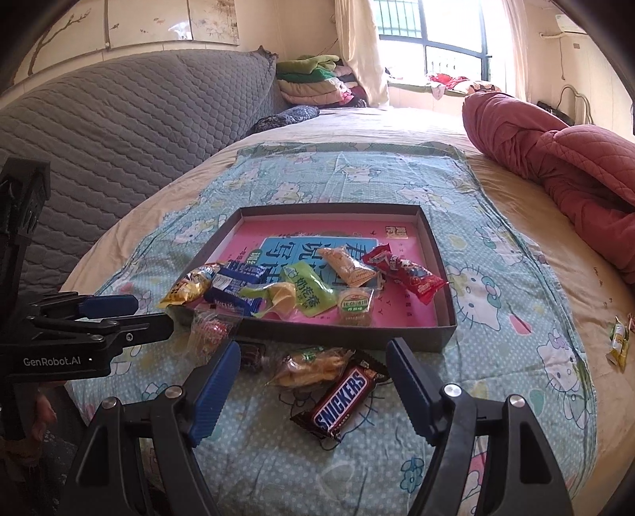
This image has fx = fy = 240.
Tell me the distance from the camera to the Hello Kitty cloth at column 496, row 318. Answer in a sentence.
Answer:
The z-distance from the camera to the Hello Kitty cloth at column 496, row 318 is 21.7 cm.
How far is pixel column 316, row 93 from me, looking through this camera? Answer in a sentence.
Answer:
The distance from the camera to pixel column 316, row 93 comes out to 145.4 cm.
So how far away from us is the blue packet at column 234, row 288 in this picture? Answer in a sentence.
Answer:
The z-distance from the camera to the blue packet at column 234, row 288 is 25.7 cm.
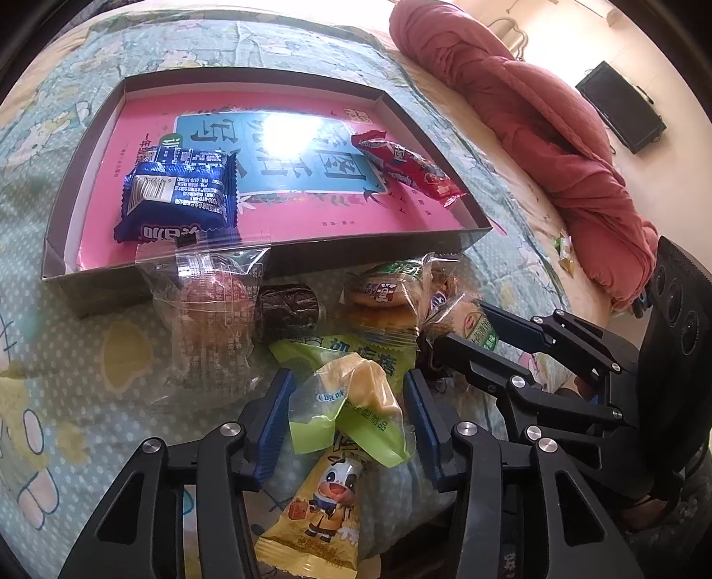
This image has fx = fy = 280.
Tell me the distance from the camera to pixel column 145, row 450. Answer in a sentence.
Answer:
The z-distance from the camera to pixel column 145, row 450 is 5.5 cm.
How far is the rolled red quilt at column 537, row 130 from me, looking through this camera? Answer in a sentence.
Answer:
The distance from the camera to the rolled red quilt at column 537, row 130 comes out to 52.6 cm.
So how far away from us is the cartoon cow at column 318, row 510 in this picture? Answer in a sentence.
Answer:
The z-distance from the camera to the cartoon cow at column 318, row 510 is 7.4 cm.
